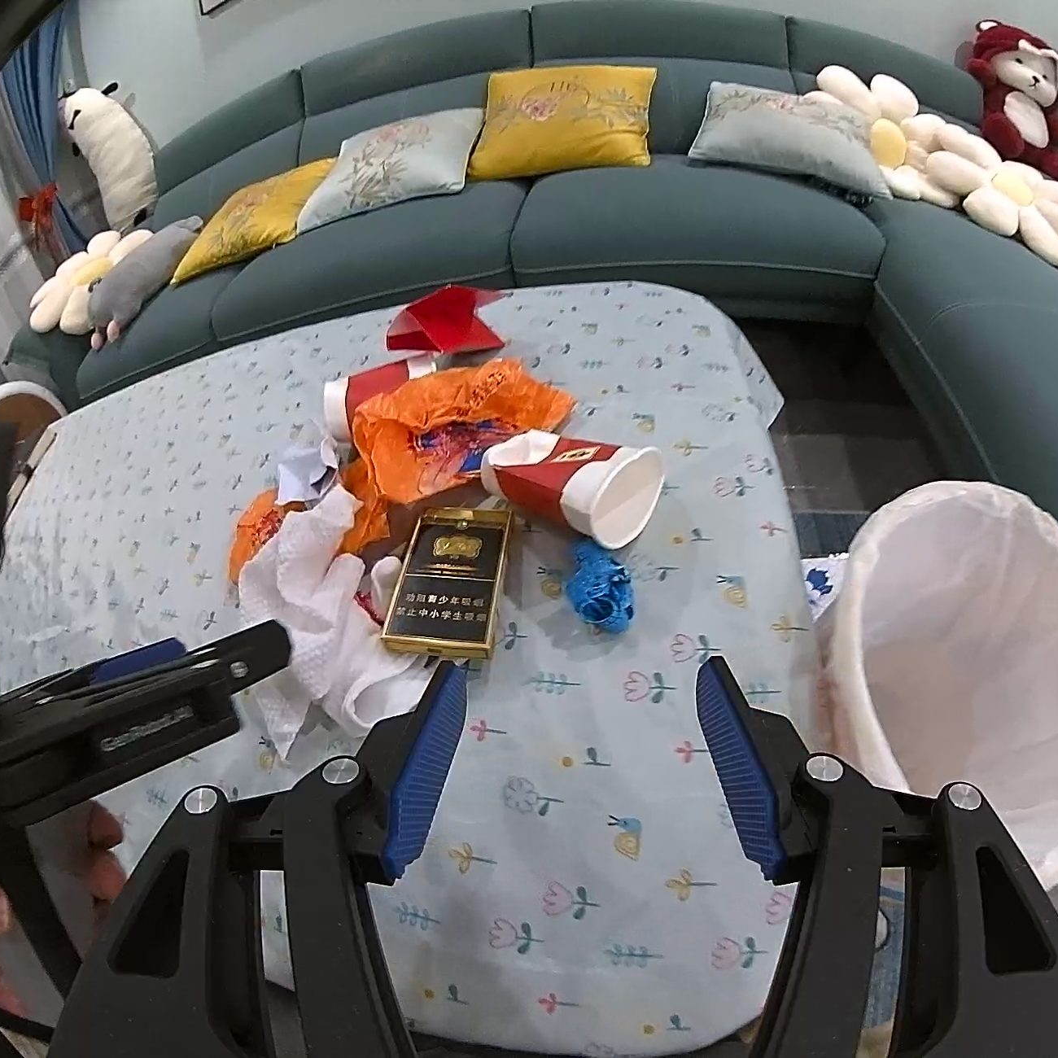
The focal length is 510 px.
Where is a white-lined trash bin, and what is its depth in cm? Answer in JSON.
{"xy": [978, 652], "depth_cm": 31.7}
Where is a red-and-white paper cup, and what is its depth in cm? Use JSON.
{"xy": [603, 490], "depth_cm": 22.9}
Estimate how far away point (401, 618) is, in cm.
23.4
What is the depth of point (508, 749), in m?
0.221
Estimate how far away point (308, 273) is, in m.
0.781
